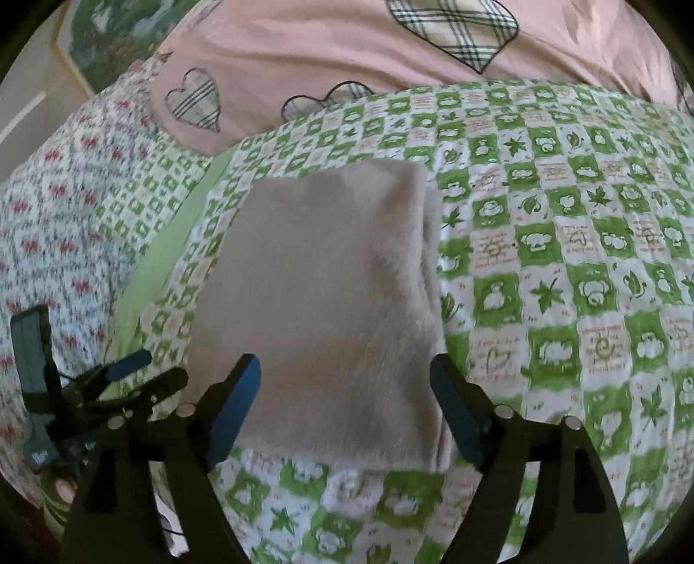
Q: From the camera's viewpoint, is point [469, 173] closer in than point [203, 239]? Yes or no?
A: yes
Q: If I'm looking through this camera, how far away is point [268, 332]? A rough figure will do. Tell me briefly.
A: Roughly 184 millimetres from the viewpoint.
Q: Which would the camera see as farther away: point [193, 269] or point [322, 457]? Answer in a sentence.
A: It's point [193, 269].
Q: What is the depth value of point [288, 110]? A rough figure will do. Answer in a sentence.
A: I'd estimate 459 millimetres.
